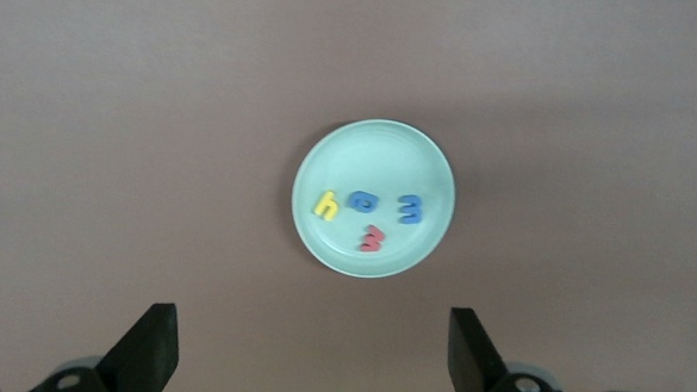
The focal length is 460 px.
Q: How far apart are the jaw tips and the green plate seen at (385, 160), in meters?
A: About 0.418 m.
